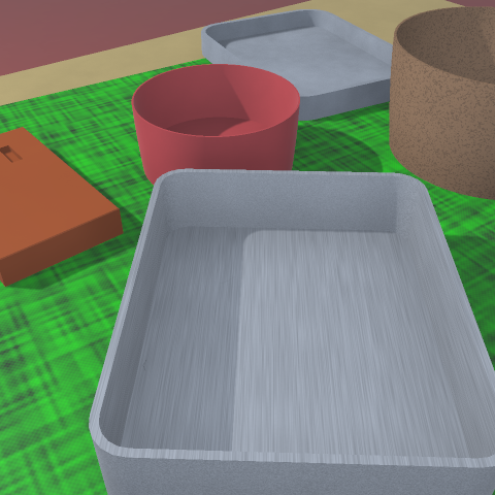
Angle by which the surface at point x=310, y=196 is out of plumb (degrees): 0
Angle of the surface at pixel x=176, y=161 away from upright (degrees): 3
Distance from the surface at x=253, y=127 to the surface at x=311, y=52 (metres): 0.16
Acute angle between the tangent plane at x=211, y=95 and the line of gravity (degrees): 3
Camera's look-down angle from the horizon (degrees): 39
